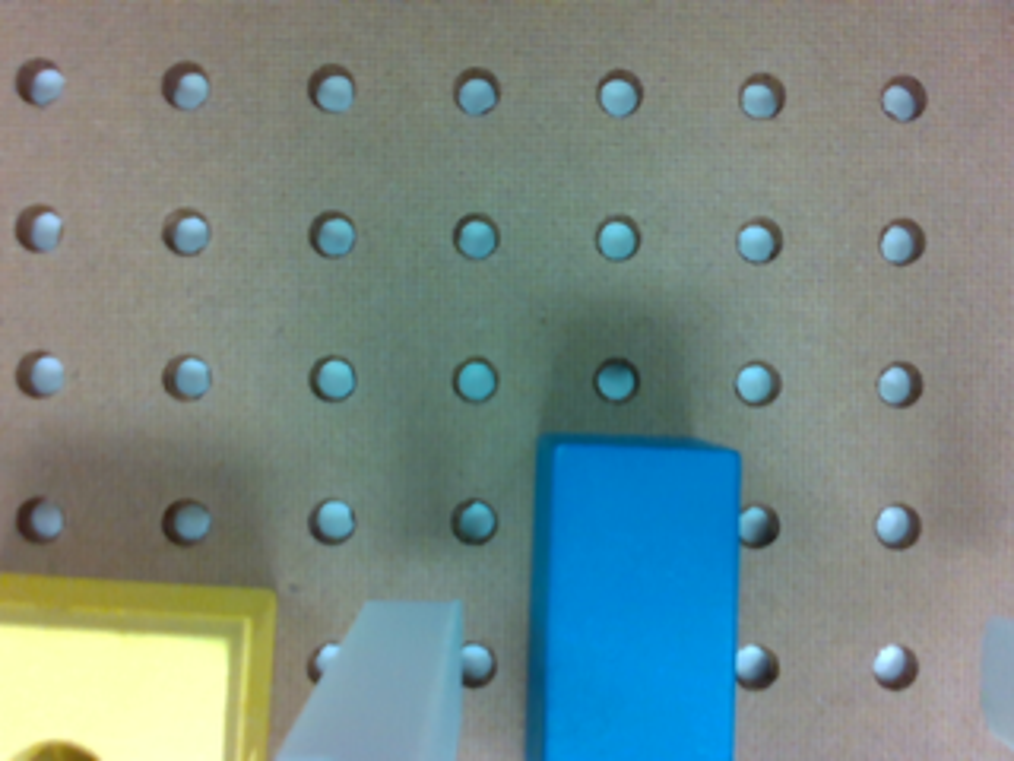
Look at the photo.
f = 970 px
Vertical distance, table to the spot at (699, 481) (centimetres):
3.0
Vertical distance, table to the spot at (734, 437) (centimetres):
0.0
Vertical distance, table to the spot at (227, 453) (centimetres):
0.0
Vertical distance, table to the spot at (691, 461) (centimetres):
3.0
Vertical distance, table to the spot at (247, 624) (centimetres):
2.0
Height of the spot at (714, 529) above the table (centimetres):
3.1
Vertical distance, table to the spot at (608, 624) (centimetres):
3.1
